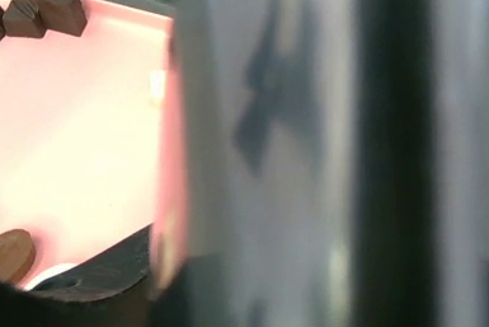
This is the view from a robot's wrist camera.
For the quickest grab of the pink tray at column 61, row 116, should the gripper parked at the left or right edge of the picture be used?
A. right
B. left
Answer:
B.
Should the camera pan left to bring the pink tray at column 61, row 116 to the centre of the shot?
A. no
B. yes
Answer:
B.
